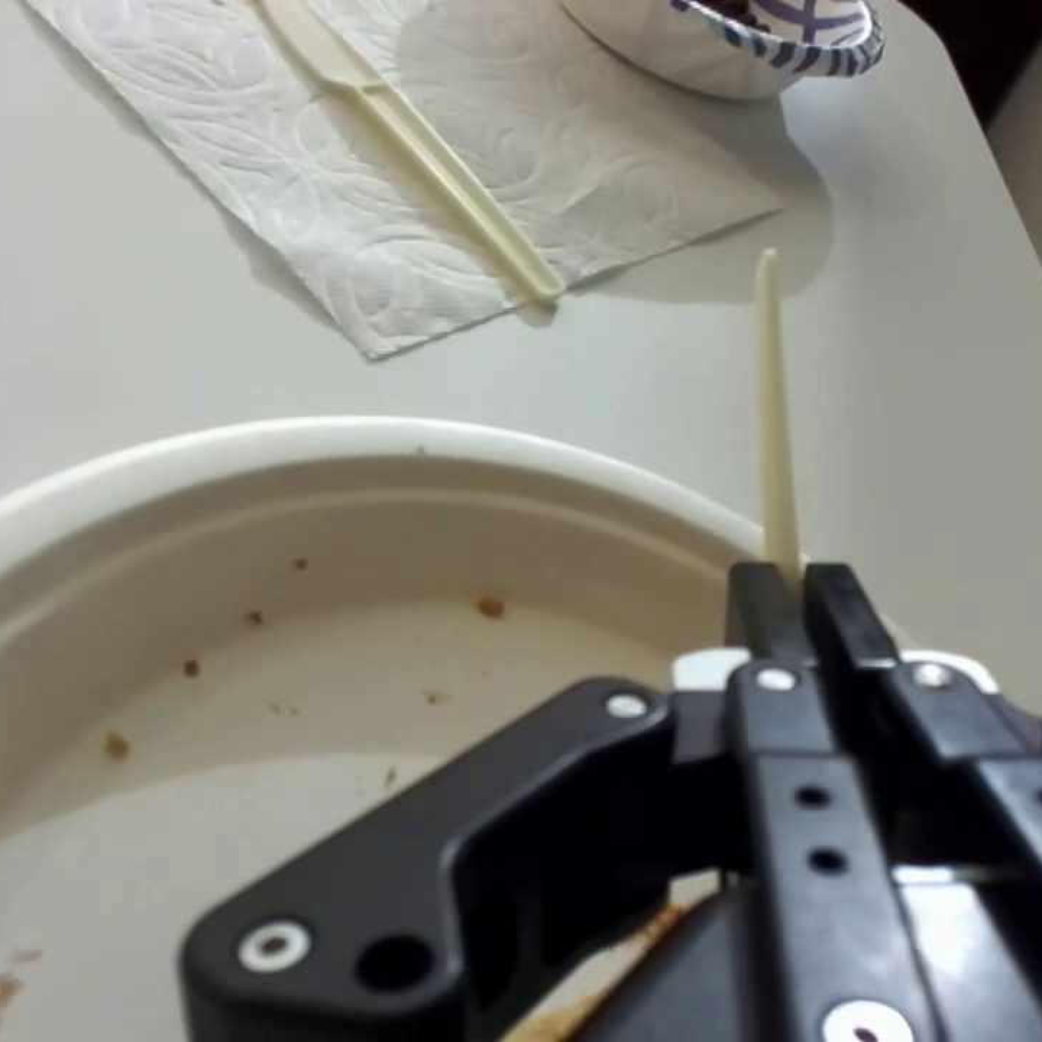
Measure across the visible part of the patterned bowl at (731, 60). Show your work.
True size ≈ 9.8 cm
Edges: (612, 49), (882, 49)
Size in the image = 882 - 612 = 270 px
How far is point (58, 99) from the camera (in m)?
0.242
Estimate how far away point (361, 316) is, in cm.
23.6
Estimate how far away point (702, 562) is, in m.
0.200
